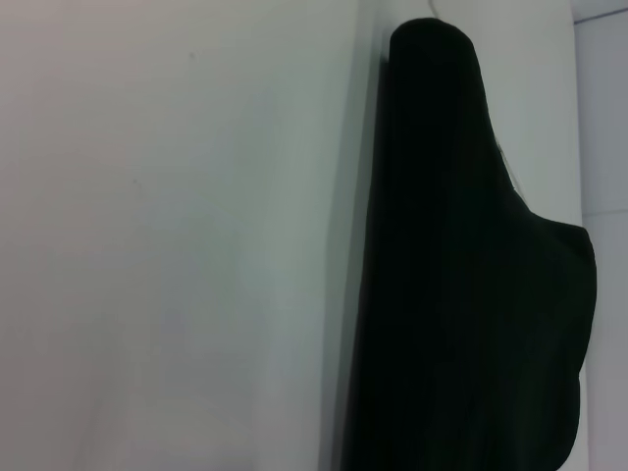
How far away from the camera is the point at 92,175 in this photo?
0.14 metres

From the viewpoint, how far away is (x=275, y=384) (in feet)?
0.64

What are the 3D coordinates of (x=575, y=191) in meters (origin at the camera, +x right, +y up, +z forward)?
(0.384, 0.068, 0.863)

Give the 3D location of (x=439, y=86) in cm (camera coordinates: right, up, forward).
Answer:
(6.2, 7.2, 28.2)

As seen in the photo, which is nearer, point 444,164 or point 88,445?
point 88,445

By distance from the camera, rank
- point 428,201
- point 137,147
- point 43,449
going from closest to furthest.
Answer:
1. point 43,449
2. point 137,147
3. point 428,201

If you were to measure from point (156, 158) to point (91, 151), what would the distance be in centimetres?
2.0

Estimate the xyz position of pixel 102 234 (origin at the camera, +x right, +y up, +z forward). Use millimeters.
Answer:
(-47, 1, 139)

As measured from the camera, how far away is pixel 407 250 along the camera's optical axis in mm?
260

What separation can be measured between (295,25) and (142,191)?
108 mm

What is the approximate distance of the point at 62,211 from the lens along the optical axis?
13.1 cm

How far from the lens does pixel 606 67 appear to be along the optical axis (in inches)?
38.34

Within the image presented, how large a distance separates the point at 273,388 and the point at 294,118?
0.10m

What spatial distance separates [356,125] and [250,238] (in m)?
0.10

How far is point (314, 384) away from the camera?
21.5 cm

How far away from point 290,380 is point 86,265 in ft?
0.30

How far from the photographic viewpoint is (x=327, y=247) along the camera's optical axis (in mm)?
232

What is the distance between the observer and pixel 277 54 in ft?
0.70

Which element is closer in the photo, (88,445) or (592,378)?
(88,445)

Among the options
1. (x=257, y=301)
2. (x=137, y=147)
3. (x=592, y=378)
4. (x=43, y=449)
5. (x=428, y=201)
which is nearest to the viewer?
(x=43, y=449)

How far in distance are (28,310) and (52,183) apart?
0.090 feet

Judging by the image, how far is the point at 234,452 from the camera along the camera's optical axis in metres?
0.17

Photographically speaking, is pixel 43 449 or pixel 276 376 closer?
pixel 43 449
